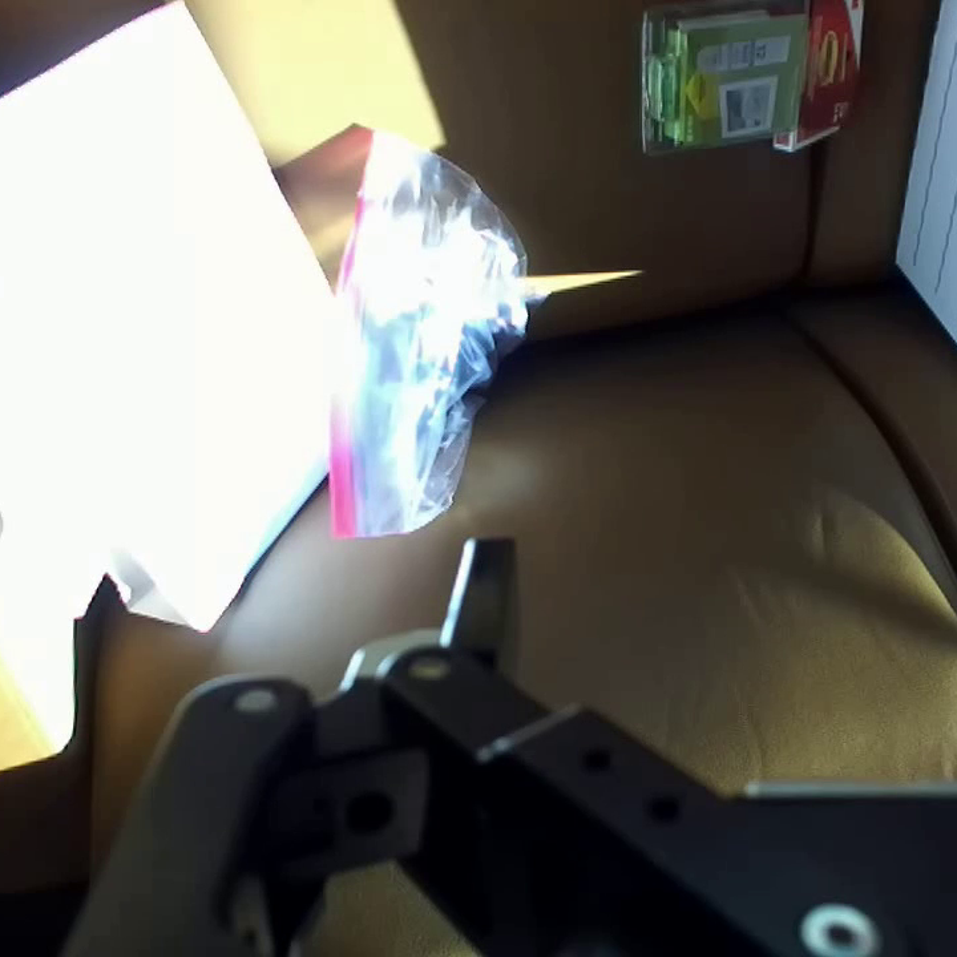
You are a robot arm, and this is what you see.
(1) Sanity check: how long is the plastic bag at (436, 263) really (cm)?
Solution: around 24.8 cm
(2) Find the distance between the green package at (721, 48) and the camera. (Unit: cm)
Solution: around 65.4 cm
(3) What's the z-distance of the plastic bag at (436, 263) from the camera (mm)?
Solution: around 676 mm
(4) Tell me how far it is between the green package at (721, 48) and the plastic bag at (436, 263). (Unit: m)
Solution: around 0.240 m
